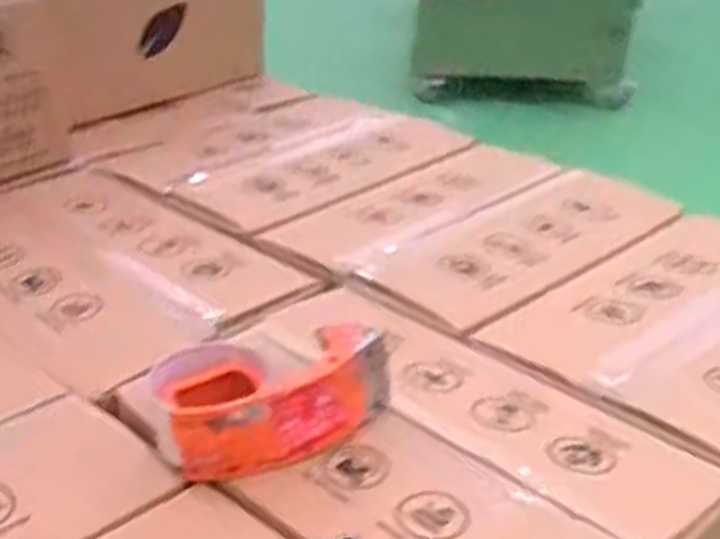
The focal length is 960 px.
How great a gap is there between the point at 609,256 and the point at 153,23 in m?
0.647

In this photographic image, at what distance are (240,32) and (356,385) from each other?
821 mm

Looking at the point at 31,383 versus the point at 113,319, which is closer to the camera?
the point at 31,383

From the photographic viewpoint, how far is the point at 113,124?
1215 mm

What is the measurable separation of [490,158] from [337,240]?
275mm

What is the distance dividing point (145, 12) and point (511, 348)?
0.679 m

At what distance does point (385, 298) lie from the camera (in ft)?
2.739

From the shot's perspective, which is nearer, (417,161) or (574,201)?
(574,201)

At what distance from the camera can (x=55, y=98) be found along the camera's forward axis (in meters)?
1.088

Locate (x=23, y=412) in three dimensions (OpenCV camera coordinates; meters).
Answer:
(-0.238, 0.100, 0.652)

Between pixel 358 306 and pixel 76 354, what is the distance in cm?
23.8

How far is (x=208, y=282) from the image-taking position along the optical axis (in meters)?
0.828

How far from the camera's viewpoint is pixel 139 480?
600mm

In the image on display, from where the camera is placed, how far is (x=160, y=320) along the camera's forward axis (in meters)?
0.764

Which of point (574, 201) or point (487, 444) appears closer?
point (487, 444)

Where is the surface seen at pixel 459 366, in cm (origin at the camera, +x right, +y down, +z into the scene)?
(7.7, 7.6, 74.8)

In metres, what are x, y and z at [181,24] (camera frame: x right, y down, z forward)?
(-0.231, -0.311, 1.262)

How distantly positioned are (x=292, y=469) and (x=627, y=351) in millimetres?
314

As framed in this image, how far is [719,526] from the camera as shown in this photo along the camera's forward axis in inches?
23.95

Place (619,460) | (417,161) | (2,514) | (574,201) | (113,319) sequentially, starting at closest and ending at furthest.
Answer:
(2,514), (619,460), (113,319), (574,201), (417,161)

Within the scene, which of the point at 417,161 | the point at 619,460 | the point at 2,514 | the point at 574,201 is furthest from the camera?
the point at 417,161

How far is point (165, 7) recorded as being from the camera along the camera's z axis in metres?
1.228

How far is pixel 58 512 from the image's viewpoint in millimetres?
569
